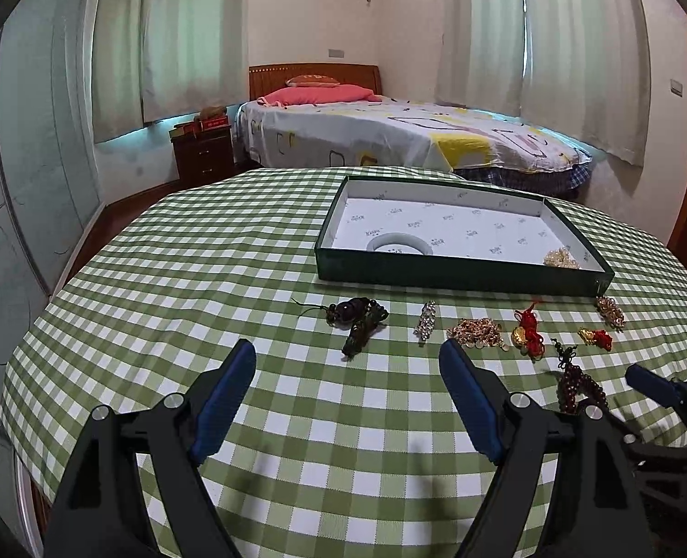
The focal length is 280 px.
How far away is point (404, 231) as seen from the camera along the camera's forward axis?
336 mm

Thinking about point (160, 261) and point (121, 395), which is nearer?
point (121, 395)

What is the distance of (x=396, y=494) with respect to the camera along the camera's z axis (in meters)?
0.118

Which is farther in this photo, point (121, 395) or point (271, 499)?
point (121, 395)

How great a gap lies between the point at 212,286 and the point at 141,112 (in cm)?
227.3

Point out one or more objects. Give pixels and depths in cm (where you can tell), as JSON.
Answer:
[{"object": "green tray", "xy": [464, 277], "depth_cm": 23.9}, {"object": "white bangle", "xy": [399, 249]}]

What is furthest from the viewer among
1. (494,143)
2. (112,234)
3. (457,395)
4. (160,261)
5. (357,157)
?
(112,234)

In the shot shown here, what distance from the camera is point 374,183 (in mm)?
405

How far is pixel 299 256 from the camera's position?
299 millimetres

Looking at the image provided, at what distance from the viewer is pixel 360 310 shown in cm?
21.9

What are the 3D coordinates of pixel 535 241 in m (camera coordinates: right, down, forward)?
(0.263, -0.050, 0.321)

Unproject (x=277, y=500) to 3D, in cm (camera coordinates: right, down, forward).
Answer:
(-3.6, 11.9, 11.5)

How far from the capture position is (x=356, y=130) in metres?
0.775

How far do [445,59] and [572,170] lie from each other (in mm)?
1378

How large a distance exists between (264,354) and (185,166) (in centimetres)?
209.9

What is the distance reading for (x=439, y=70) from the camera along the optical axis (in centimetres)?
174.9

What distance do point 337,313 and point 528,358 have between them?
0.158 metres

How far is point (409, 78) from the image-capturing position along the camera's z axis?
213.7 centimetres
